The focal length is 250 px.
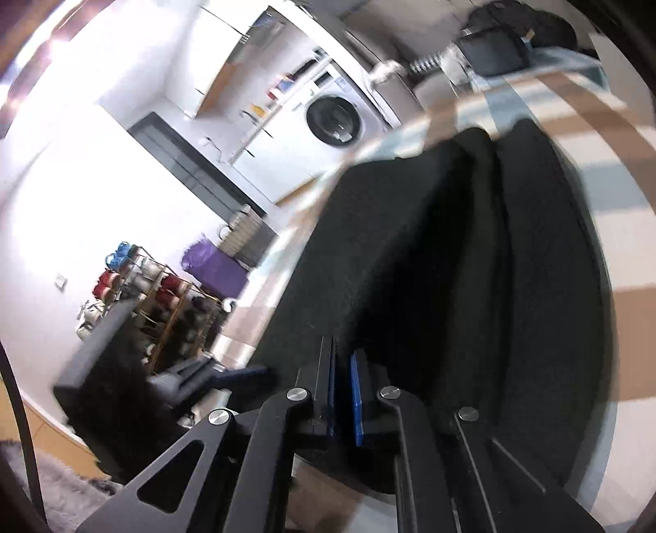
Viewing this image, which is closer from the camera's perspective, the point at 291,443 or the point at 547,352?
the point at 291,443

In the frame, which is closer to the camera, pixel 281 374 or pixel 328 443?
pixel 328 443

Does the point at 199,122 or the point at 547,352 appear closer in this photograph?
the point at 547,352

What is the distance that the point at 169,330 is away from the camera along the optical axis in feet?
4.238

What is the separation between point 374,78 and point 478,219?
173.7 centimetres

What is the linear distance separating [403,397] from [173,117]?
4204mm

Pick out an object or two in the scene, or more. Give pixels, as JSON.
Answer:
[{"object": "garment", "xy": [472, 267]}]

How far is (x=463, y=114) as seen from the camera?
342 millimetres

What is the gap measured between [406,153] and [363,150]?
0.726ft

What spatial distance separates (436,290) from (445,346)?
0.037 m

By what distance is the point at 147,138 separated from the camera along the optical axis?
2213mm

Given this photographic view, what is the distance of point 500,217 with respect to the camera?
15.6cm

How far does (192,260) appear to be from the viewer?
5.218 ft

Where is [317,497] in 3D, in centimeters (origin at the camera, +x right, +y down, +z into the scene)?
(-1.6, 14.9, 12.8)

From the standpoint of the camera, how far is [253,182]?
3085mm

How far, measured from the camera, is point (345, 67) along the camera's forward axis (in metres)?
1.454

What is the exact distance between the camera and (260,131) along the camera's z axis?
2360mm

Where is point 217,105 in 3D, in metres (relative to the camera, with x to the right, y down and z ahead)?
(-1.713, -2.498, 2.565)
